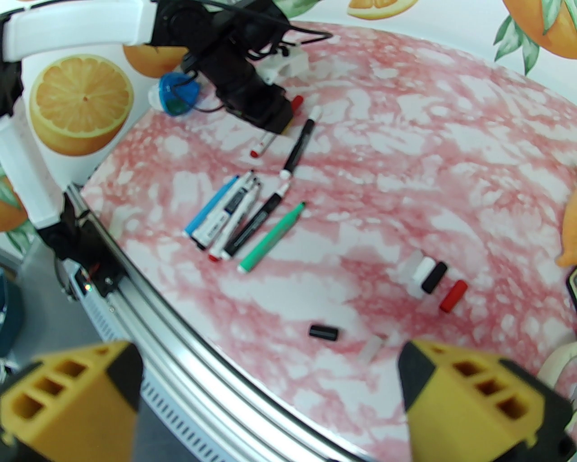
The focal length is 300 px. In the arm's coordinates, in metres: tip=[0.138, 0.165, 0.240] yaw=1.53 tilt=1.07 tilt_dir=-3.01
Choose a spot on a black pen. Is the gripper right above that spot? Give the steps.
Black pen: pixel (293, 159)
Where the gripper would land: (343, 376)
Error right in the image: about -0.038 m
Error up in the image: about 0.293 m
Image right, in the arm's axes = (cos(yaw), sin(yaw)) = (cos(1.53), sin(1.53)) = (0.041, 0.999)
Image up, in the arm's axes = (-sin(yaw), cos(yaw)) = (-0.999, 0.041)
Move = error right * image right + error up * image up = -0.038 * (0.041, 0.999) + 0.293 * (-0.999, 0.041) = (-0.294, -0.026) m
New position = tip + move = (0.138, 0.165) + (-0.294, -0.026) = (-0.156, 0.139) m
Length of the move = sqrt((-0.294)^2 + (-0.026)^2) = 0.295 m
Lined up (within 0.02 m)? 0.295 >= 0.02, so no
